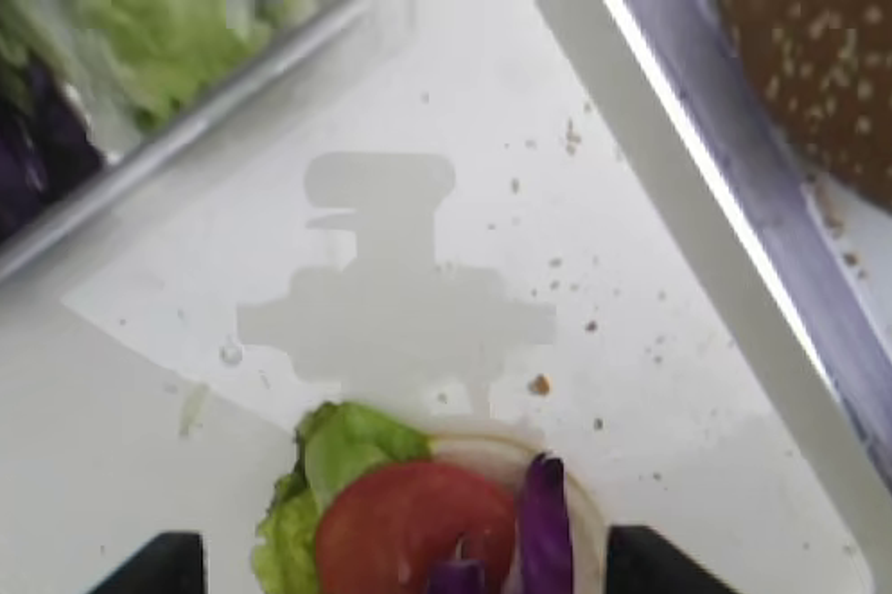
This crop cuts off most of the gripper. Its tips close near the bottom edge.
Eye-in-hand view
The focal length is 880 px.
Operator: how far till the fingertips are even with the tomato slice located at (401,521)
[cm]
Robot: 8.8cm
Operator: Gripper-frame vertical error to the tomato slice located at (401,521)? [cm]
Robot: Down by 4.0cm
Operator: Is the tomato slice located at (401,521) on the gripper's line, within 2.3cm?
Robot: No
